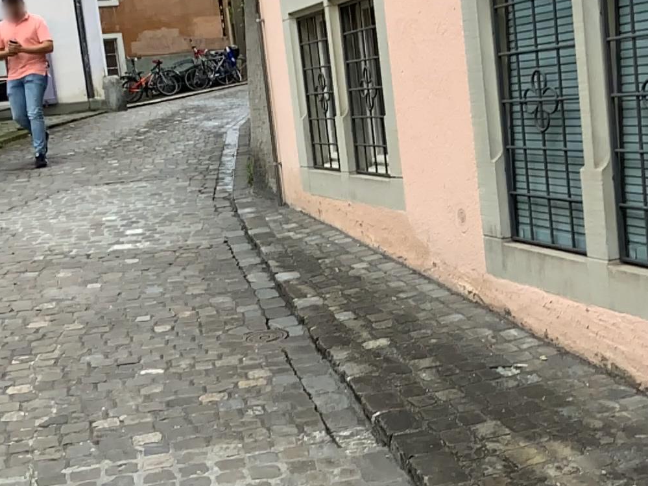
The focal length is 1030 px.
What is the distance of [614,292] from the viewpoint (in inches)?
133

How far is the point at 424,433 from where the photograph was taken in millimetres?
3085

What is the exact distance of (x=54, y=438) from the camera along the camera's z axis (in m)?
3.40

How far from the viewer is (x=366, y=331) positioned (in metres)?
4.01

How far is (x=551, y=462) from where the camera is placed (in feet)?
9.23

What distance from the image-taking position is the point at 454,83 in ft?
13.6

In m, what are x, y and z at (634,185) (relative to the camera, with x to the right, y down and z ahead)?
(0.99, -0.18, 3.25)

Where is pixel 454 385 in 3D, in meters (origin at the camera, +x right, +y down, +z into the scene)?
(0.43, 0.47, 3.40)

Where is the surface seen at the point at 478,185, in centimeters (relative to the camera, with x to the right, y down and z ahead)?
(62, -23, 410)

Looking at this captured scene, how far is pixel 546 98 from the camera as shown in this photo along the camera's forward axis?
3693 millimetres

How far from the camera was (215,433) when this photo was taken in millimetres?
3344

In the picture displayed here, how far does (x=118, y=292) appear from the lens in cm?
502
